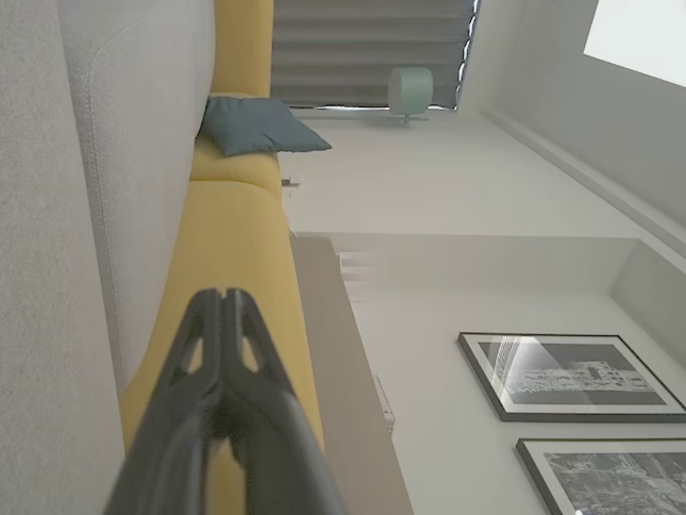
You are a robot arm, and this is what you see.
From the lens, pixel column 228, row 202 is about 63 in away.
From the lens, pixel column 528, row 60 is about 148 in away.
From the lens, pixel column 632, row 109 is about 112 in away.
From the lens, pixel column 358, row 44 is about 148 in away.
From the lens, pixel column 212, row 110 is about 80 in away.
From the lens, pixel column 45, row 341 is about 12 in away.
